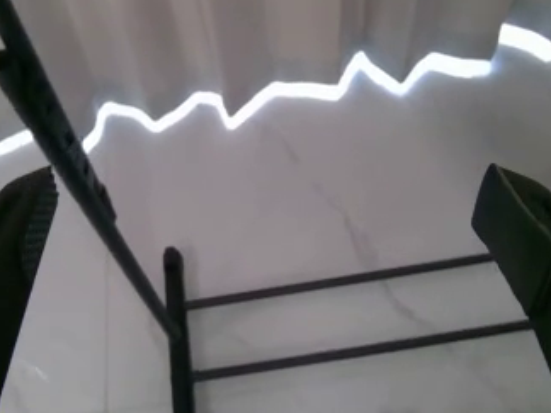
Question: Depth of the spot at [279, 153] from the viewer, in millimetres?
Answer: 1259 mm.

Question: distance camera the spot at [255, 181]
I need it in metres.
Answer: 1.226 m.

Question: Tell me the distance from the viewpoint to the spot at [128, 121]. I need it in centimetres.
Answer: 130.1 cm.

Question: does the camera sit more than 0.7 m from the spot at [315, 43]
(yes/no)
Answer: Yes.

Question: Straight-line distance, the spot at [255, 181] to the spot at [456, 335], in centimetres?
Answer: 50.6 cm.

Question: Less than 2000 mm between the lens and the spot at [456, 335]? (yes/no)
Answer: Yes.

